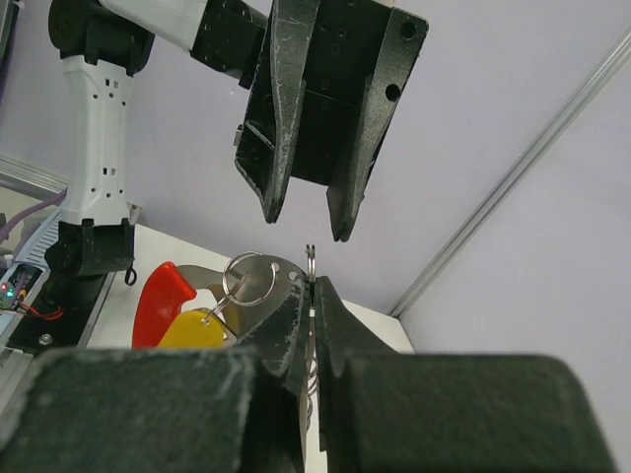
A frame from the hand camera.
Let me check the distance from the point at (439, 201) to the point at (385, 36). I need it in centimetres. 78.8
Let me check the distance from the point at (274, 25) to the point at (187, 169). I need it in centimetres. 65.5
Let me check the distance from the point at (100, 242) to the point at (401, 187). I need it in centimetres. 64.0
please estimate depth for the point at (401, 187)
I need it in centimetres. 89.2
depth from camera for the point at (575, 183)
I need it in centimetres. 78.5
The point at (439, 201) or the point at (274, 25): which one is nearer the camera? point at (274, 25)
